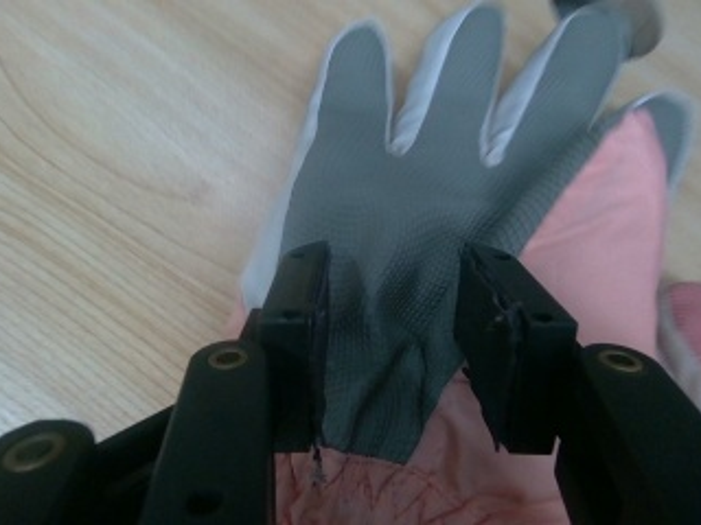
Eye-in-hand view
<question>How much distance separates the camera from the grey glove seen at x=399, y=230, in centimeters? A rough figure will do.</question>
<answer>I'd say 10 centimeters.</answer>
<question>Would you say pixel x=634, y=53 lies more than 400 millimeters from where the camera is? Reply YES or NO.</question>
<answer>NO</answer>
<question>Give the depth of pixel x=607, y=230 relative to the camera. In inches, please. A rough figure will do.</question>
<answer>The camera is 4 inches from pixel x=607, y=230.</answer>
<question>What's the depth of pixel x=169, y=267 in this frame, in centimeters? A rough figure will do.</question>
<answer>Depth: 14 centimeters.</answer>
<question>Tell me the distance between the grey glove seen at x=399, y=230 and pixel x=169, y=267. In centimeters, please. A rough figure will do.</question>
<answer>Close to 7 centimeters.</answer>
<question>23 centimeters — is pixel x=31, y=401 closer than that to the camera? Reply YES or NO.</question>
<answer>YES</answer>
